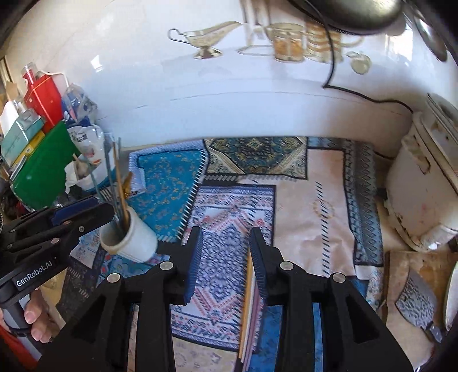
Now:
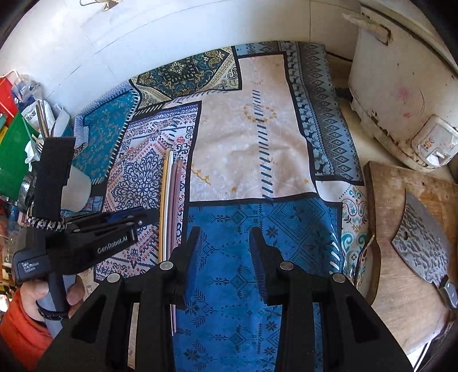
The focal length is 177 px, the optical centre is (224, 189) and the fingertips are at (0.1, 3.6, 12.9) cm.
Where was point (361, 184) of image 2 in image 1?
[381, 266]
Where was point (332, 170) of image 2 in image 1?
[367, 258]
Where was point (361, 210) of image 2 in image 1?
[379, 283]
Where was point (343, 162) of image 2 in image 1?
[373, 250]
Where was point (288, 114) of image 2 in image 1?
[342, 210]
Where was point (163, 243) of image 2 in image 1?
[248, 310]
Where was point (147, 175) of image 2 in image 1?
[229, 249]
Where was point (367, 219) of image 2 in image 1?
[382, 289]
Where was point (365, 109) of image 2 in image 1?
[395, 212]
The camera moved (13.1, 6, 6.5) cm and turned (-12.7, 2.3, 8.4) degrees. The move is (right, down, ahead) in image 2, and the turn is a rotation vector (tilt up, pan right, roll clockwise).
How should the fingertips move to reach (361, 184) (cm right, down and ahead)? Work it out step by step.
In image 1: (381, 266)
Lens distortion: too large to triangulate
Estimated depth ≈ 18.8 cm
Right of the camera ≈ 18.7 cm
Down from the camera ≈ -0.6 cm
From the fingertips = (right, down, depth) - fingertips = (18.7, -0.6, 18.8) - (0.1, 3.6, 12.9) = (18.6, -4.2, 5.9) cm
Is that point where the fingertips would close? no
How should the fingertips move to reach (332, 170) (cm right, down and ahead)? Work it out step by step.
In image 1: (367, 258)
Lens distortion: too large to triangulate
Estimated depth ≈ 19.5 cm
Right of the camera ≈ 13.9 cm
Down from the camera ≈ -2.4 cm
From the fingertips = (right, down, depth) - fingertips = (13.9, -2.4, 19.5) - (0.1, 3.6, 12.9) = (13.8, -6.0, 6.6) cm
Is that point where the fingertips would close? no
